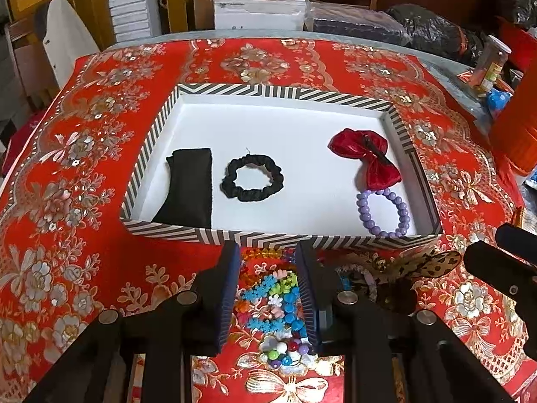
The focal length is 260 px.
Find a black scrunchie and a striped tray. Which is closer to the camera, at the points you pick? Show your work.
Black scrunchie: pixel (231, 191), depth: about 28.0 cm
Striped tray: pixel (260, 239), depth: about 23.0 cm
Depths: 23.0 < 28.0
Closer to the camera: striped tray
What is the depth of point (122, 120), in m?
0.358
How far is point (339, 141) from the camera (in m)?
0.334
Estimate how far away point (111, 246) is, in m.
0.238
